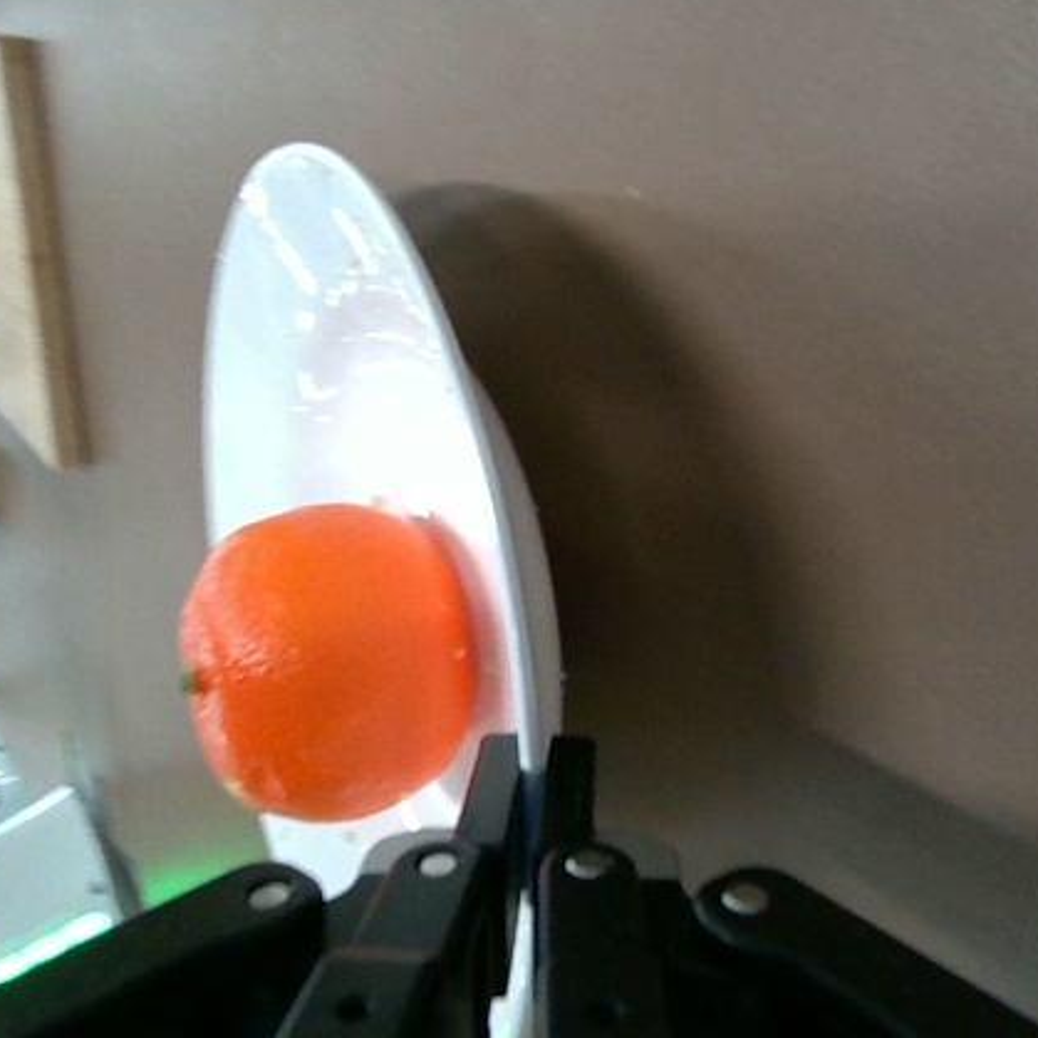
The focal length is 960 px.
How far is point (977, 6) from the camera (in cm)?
12.8
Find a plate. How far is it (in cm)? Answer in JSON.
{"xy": [343, 395], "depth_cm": 24.8}
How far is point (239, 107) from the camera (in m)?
0.304
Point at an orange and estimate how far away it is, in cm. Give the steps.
Position in the image: (328, 647)
Endpoints: (305, 509), (353, 818)
Span in pixels = √((353 - 305)² + (818 - 509)²) = 313 px
Physical span ≈ 6.7 cm
Distance = focal length × physical span / span in pixels = 960 × 6.7 / 313 = 20.5 cm
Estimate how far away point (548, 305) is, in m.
0.206
